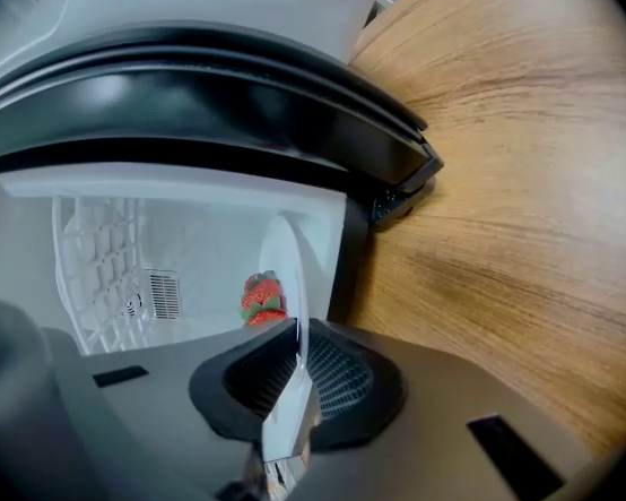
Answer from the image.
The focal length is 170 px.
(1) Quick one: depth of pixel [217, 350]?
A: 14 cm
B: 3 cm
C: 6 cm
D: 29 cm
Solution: C: 6 cm
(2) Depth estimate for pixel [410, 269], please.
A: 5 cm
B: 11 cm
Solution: B: 11 cm
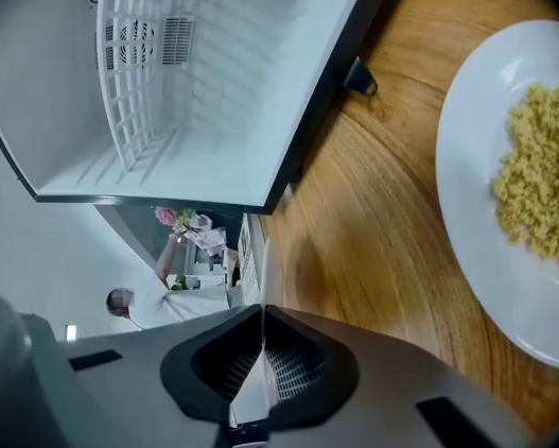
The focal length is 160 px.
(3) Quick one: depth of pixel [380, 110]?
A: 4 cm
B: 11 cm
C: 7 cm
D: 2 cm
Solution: B: 11 cm
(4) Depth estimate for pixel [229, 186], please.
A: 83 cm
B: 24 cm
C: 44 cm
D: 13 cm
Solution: B: 24 cm
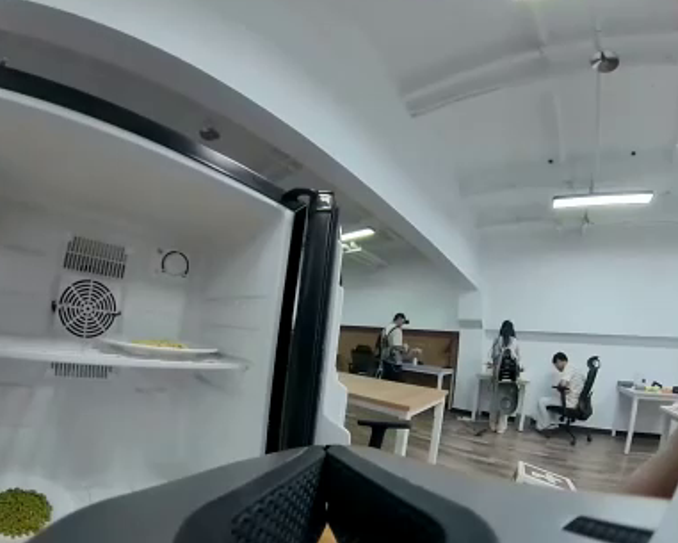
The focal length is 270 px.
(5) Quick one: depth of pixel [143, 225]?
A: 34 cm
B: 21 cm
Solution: A: 34 cm
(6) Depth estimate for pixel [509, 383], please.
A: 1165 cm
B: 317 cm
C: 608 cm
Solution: B: 317 cm
